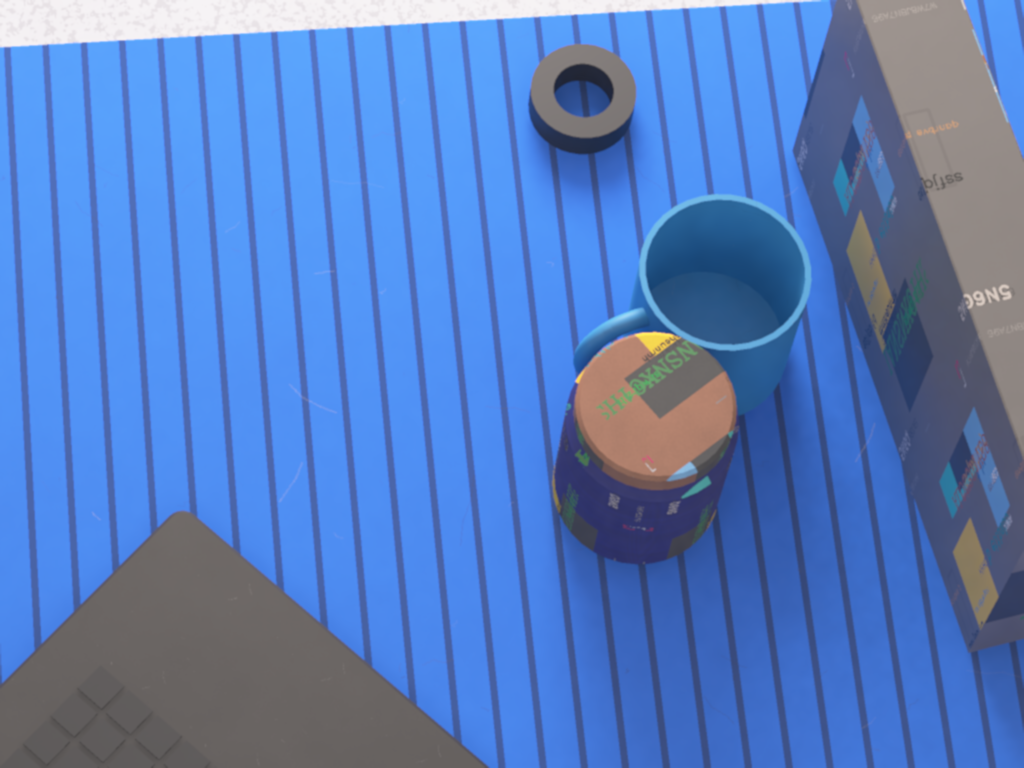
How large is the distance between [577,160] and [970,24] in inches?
10.16

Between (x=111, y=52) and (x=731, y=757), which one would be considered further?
(x=111, y=52)

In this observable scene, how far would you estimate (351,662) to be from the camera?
1762mm

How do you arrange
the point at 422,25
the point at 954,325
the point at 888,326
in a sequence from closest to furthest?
the point at 954,325, the point at 888,326, the point at 422,25

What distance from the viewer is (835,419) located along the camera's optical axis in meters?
1.844

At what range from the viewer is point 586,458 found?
172.5cm

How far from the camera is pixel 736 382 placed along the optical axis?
5.896 ft

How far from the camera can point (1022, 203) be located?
1.686 m

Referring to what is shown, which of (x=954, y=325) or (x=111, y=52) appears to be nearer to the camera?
(x=954, y=325)

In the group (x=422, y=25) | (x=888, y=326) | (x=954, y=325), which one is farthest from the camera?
(x=422, y=25)

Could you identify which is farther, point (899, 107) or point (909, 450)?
point (909, 450)

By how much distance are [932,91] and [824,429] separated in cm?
21.4

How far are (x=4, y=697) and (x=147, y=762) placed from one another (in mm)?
77

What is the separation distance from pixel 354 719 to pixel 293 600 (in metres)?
0.069

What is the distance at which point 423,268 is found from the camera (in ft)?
6.113

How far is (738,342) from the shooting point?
1.853m

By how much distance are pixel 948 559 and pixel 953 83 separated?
0.245 metres

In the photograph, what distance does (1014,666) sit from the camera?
1796 mm

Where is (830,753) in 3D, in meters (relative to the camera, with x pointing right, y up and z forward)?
(0.157, -0.182, 1.771)

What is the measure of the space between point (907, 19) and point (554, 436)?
283 mm

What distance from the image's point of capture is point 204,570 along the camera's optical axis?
5.827ft

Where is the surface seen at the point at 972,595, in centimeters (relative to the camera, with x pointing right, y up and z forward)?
(22.6, -10.4, 176.5)

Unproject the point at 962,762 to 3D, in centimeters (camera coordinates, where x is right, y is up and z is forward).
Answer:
(22.2, -18.7, 177.4)
